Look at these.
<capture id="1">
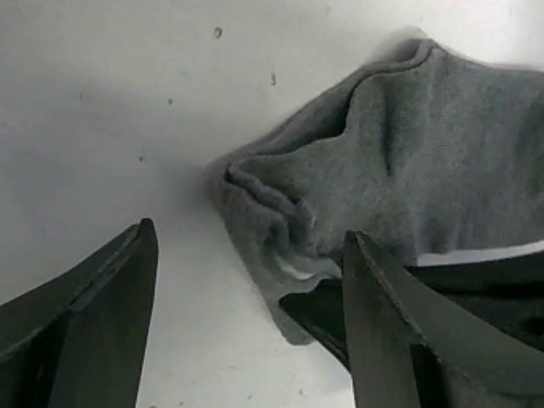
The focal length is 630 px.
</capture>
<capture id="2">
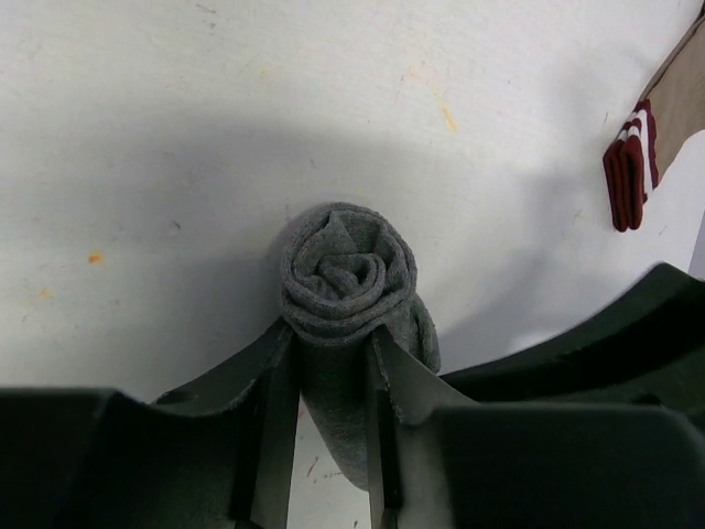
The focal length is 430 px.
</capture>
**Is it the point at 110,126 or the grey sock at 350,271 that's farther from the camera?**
the grey sock at 350,271

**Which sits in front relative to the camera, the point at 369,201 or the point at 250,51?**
the point at 250,51

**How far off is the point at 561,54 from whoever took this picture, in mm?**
about 225 millimetres

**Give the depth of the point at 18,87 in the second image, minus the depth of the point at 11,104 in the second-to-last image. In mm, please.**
-47 millimetres

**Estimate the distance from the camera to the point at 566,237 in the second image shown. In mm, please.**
about 272 millimetres

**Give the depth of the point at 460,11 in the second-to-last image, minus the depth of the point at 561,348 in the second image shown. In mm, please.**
63 millimetres

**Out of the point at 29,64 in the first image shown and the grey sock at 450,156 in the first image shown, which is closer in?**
the point at 29,64 in the first image shown

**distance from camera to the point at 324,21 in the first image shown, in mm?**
about 191 millimetres

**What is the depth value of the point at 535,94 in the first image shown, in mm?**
about 275 millimetres

